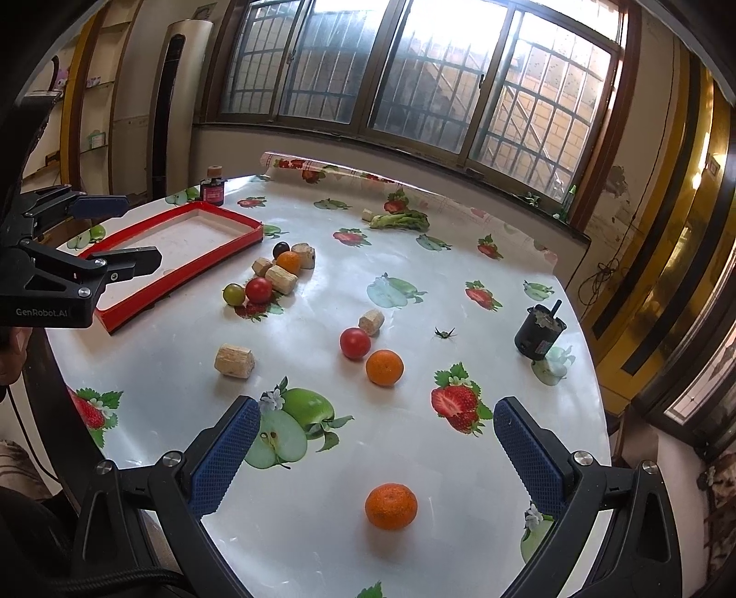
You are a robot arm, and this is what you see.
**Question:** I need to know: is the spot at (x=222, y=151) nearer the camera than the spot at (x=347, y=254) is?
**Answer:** no

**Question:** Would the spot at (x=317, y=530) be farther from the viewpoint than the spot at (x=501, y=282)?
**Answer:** no

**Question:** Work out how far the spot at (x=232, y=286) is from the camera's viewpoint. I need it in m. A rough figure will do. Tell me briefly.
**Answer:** The spot at (x=232, y=286) sits 0.30 metres from the camera.

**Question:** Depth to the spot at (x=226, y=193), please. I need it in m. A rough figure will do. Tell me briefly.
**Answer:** The camera sees the spot at (x=226, y=193) at a depth of 0.60 metres.

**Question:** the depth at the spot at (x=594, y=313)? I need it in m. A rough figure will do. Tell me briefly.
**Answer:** Relative to the camera, the spot at (x=594, y=313) sits at a depth of 1.21 metres.

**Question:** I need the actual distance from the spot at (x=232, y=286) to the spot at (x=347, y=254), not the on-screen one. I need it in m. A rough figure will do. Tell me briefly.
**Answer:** Measured point to point, the spot at (x=232, y=286) and the spot at (x=347, y=254) are 0.22 metres apart.

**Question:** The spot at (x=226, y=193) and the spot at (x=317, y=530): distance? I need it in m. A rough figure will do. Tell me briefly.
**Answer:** Taking depth into account, the spot at (x=226, y=193) and the spot at (x=317, y=530) are 0.72 metres apart.

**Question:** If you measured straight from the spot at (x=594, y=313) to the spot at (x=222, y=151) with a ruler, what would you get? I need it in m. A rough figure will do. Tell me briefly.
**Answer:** Measured point to point, the spot at (x=594, y=313) and the spot at (x=222, y=151) are 2.63 metres apart.

